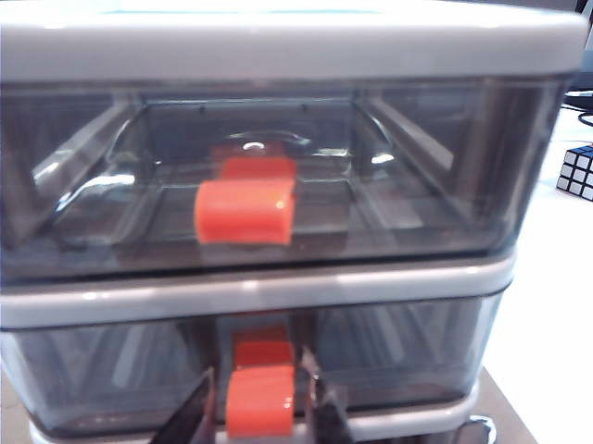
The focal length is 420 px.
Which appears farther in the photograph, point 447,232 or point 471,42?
point 447,232

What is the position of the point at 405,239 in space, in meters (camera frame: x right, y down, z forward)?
(0.025, 0.004, 0.103)

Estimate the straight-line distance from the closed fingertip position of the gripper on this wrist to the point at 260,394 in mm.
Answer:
6

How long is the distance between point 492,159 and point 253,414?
0.266 ft

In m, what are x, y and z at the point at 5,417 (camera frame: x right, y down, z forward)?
(-0.132, 0.086, 0.185)

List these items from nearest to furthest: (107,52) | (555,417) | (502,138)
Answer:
(107,52) → (502,138) → (555,417)

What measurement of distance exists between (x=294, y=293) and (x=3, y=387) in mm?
183

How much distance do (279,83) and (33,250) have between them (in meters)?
0.063

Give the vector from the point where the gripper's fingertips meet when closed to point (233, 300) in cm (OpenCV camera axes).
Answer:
(-0.7, -2.0, 0.3)

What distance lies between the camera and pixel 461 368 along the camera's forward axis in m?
0.122

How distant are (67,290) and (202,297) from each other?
0.029m

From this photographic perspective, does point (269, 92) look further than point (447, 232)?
No

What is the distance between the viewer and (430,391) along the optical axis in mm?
125

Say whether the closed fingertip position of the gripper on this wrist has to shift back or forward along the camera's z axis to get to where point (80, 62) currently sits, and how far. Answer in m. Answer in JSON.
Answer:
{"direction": "back", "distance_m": 0.021}

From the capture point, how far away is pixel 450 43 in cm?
8.3

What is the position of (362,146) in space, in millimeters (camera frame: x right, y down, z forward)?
(13, -17, 94)

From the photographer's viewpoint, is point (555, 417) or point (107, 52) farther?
point (555, 417)

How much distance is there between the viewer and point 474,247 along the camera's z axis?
0.348 feet

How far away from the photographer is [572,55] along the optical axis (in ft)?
0.285

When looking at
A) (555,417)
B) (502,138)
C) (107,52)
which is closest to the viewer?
(107,52)

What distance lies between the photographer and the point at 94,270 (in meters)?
0.093

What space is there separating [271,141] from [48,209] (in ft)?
0.157

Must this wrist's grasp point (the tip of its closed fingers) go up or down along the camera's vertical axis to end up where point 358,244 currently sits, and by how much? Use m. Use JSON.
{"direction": "up", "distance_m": 0.033}

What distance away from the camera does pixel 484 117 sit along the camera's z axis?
0.306ft

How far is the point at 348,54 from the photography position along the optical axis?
81 millimetres

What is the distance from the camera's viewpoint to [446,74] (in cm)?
8.6
